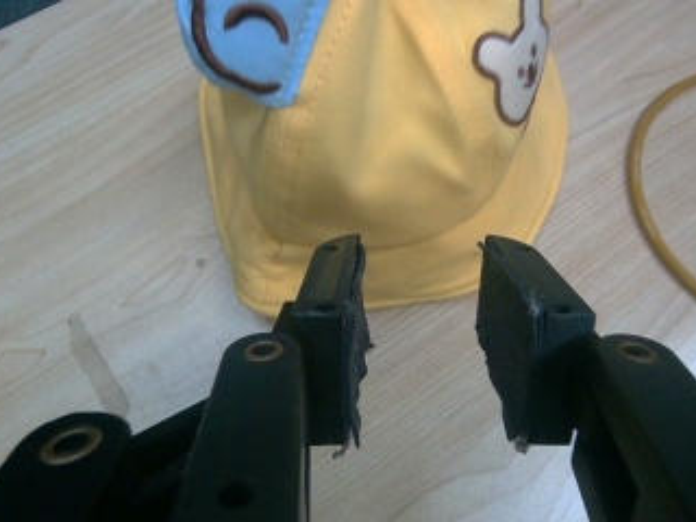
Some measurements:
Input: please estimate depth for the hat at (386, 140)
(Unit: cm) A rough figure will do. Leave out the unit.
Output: 16
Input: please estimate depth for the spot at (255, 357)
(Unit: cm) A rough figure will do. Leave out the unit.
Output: 7
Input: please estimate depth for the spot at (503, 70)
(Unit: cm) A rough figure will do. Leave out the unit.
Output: 17
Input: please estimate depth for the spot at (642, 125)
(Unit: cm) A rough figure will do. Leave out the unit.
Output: 24
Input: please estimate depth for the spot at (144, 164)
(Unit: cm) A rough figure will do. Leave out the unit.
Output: 26
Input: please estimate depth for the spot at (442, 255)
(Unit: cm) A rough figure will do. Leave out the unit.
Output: 20
